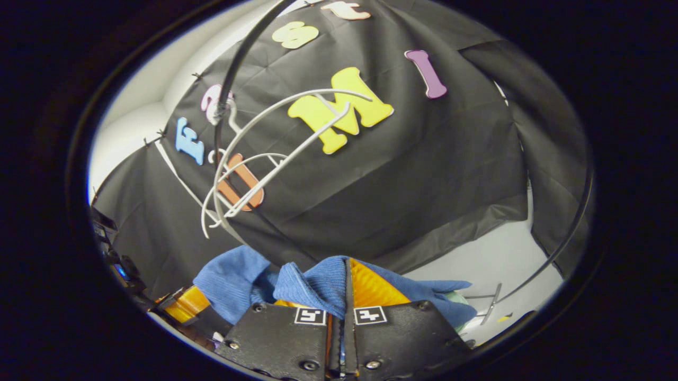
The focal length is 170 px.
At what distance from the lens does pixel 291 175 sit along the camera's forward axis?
736mm

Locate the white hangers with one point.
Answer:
(276, 137)

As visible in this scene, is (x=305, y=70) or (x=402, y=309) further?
(x=305, y=70)

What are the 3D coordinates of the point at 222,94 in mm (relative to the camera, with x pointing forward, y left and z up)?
(166, 181, 173)

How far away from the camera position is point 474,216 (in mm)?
910

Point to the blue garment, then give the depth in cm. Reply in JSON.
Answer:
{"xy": [312, 280], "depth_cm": 10.5}

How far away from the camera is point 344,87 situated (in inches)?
20.71

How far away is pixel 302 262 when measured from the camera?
2.804ft

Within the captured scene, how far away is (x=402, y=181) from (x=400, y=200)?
0.391ft

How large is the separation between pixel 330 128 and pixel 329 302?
2.122 ft

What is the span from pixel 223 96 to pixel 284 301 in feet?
0.991

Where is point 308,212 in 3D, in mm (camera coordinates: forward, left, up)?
(826, 163, -105)

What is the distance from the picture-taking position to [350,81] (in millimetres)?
511

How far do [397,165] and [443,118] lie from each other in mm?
338

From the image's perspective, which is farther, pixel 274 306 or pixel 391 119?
pixel 391 119

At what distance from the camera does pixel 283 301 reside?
0.265ft

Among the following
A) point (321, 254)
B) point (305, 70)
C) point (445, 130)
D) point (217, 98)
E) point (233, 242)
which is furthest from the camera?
point (321, 254)

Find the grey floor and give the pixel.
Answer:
(492, 259)

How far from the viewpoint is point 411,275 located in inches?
43.39

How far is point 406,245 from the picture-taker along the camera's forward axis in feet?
3.518
